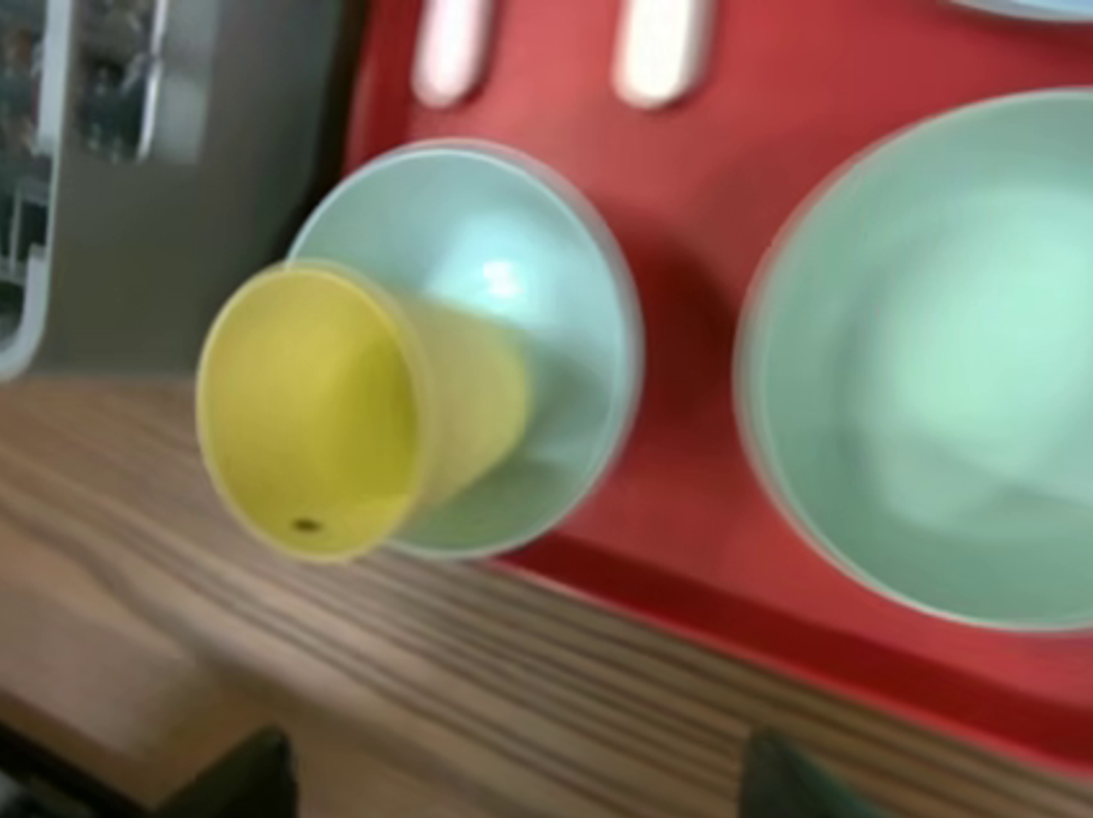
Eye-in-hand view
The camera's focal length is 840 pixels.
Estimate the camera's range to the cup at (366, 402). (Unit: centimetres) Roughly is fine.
Approx. 23 cm.
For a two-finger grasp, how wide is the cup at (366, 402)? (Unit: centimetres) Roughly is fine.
Approx. 8 cm.
